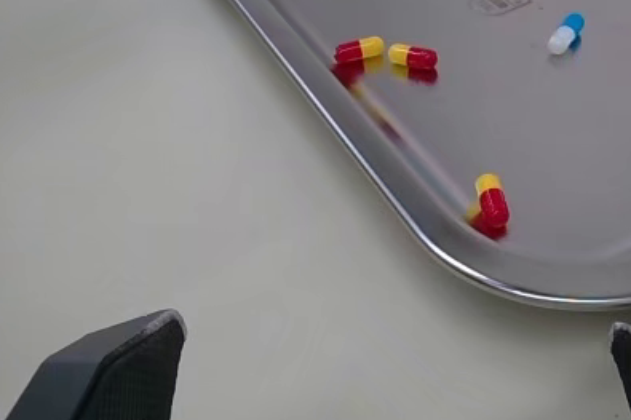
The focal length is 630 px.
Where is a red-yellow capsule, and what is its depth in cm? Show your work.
Pixel: (360, 50)
Opposite edges: (334, 56), (383, 43)
Span in the image = √((383 − 334)² + (56 − 43)²) = 51 px
Physical span ≈ 2.0 cm
Distance from the camera = focal length × physical span ÷ span in the image = 630 × 2.0 ÷ 51 = 24.7 cm
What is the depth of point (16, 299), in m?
0.20
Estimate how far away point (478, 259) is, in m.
0.15
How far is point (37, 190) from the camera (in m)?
0.23
